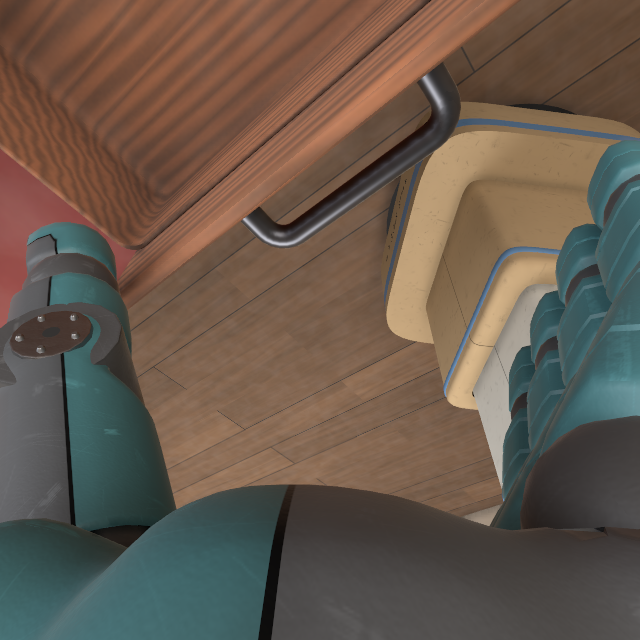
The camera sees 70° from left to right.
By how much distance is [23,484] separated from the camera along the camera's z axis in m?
0.081

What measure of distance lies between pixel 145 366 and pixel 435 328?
0.974 m

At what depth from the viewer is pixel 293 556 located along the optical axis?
0.030 meters

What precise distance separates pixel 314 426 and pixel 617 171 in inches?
62.71

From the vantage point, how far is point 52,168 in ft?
0.672

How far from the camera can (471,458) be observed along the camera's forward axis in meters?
1.766

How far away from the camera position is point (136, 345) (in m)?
1.413

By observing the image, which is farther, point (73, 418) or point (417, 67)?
point (417, 67)

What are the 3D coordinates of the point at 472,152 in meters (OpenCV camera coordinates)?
(0.271, -0.298, 0.808)

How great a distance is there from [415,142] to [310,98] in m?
0.049

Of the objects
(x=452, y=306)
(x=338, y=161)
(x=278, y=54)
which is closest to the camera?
(x=278, y=54)

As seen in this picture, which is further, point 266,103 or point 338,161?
point 338,161

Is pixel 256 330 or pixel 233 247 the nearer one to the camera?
pixel 233 247

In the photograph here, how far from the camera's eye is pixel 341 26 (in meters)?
0.207

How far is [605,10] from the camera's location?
2.729 feet

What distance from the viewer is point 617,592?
3.4 cm

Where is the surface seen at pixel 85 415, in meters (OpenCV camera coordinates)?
(-0.048, 0.020, 0.094)

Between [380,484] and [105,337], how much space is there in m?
1.941

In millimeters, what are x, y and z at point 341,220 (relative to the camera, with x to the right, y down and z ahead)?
(53, -245, 1119)

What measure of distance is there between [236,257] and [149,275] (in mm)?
1036

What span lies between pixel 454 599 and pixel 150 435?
3.46 inches

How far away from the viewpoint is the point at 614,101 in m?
0.930

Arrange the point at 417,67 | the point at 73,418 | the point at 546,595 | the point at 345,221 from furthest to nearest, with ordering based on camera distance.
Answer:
the point at 345,221 → the point at 417,67 → the point at 73,418 → the point at 546,595
